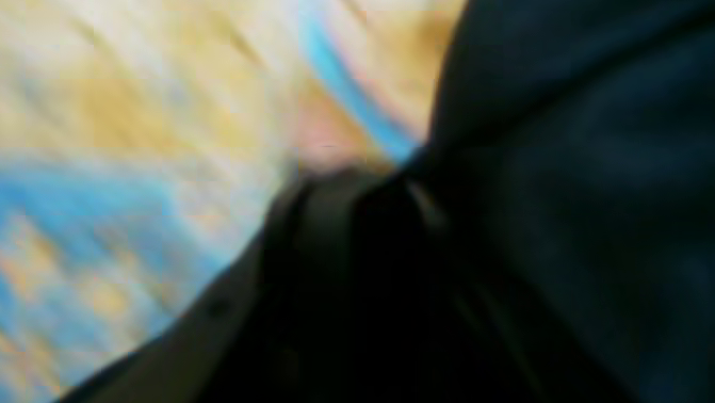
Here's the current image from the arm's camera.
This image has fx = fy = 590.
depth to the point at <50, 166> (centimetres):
12.2
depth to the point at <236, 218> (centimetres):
12.4
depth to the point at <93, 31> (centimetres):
11.8
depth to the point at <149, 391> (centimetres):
6.7
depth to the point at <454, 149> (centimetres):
11.3
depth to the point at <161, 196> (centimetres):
12.3
